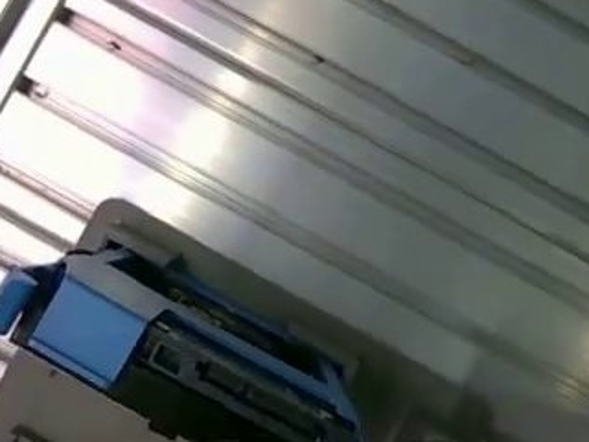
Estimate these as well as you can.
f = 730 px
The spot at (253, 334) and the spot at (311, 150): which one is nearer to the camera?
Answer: The spot at (253, 334).
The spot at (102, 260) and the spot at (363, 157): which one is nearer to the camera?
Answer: The spot at (102, 260).
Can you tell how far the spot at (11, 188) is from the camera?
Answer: 36.0 centimeters.
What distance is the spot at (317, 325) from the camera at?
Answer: 35.9 centimeters.
